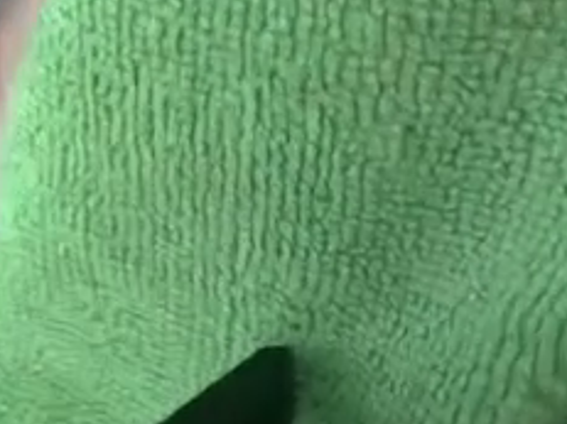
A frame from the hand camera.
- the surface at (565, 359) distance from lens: 0.086 metres
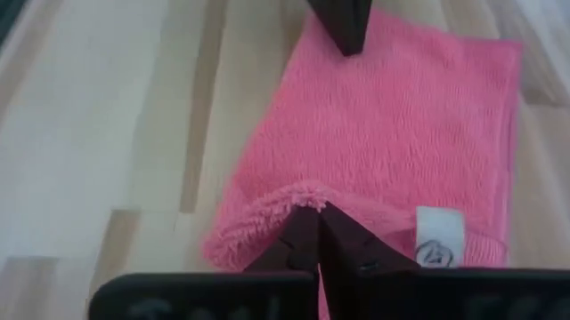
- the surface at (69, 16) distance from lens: 0.199 metres
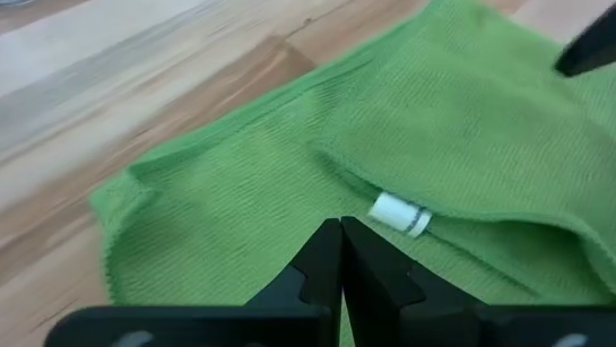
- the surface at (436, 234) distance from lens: 0.149 metres
